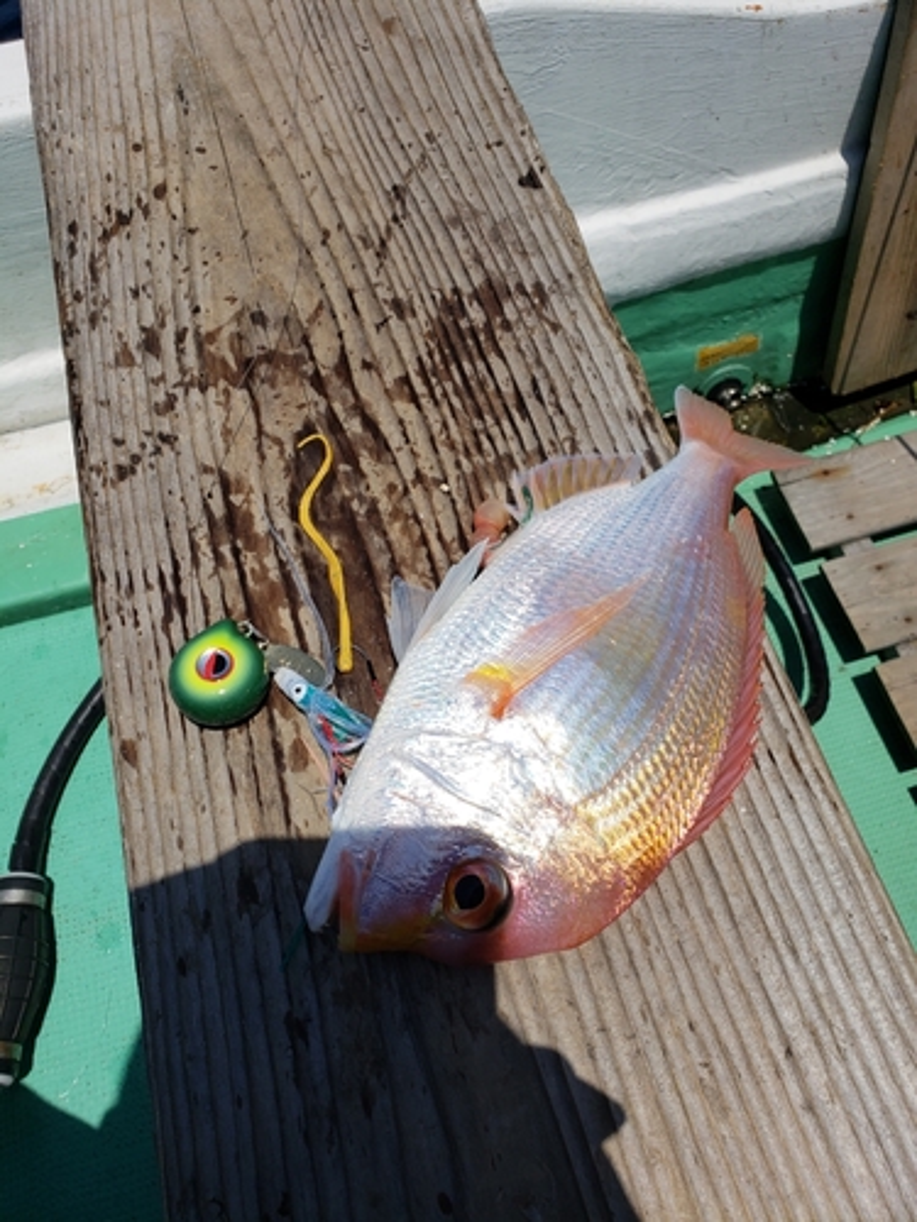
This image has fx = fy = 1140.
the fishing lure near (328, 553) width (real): 0.6 cm
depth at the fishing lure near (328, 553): 46.4 cm
